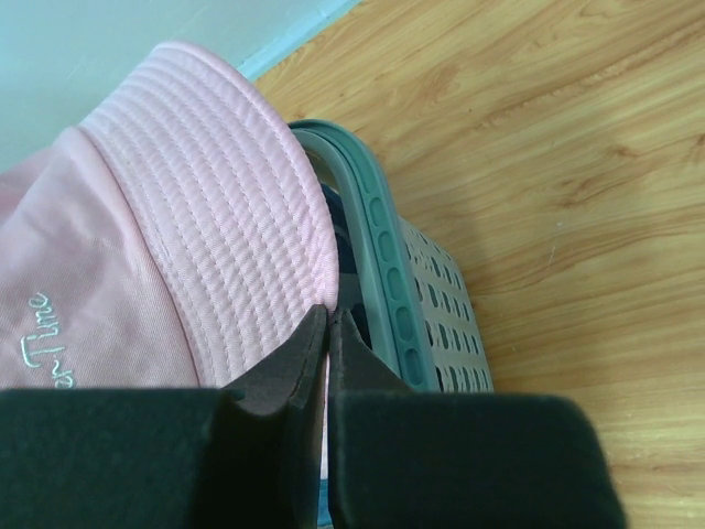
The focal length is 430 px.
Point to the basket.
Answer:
[424,298]

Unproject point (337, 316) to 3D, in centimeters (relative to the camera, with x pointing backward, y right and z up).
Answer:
(-13.3, -0.4, -1.7)

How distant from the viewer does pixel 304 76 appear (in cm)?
47.3

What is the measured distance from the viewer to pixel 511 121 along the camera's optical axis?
0.320 m

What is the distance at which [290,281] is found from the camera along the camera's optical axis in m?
0.163

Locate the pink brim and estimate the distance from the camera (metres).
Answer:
(231,220), 0.172 metres

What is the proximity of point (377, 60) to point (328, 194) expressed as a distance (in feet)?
0.941

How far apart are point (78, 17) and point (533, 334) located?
53.9cm

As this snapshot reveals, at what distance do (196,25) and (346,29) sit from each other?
0.567 feet

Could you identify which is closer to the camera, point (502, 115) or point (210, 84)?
point (210, 84)

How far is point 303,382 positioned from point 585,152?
0.280m

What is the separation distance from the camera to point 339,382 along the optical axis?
8.2 centimetres

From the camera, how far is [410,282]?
15.4cm

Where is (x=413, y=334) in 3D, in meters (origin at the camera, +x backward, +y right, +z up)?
(-0.147, 0.022, -0.025)

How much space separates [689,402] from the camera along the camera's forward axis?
0.756 feet

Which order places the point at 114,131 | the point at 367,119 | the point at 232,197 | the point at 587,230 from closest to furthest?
the point at 232,197 → the point at 114,131 → the point at 587,230 → the point at 367,119

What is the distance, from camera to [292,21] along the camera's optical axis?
0.486m

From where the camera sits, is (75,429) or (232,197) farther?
(232,197)

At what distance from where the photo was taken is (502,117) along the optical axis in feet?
1.066
